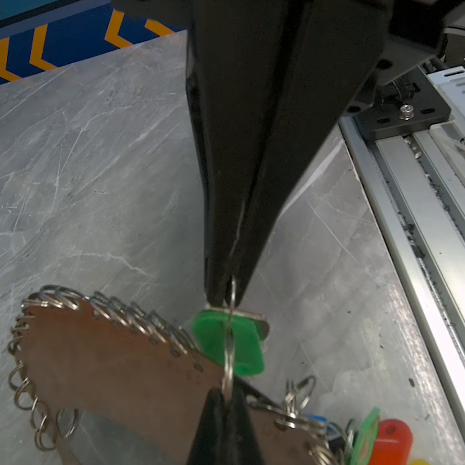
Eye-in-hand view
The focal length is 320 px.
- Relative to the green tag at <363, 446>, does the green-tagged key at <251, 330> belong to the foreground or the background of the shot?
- the foreground
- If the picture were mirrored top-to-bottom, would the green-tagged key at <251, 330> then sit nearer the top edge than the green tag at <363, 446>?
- no
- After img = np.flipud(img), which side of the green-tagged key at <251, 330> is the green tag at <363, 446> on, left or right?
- right
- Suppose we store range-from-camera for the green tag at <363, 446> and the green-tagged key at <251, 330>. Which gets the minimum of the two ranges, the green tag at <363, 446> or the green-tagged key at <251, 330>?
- the green-tagged key
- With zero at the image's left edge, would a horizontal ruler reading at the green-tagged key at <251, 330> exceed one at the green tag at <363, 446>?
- no
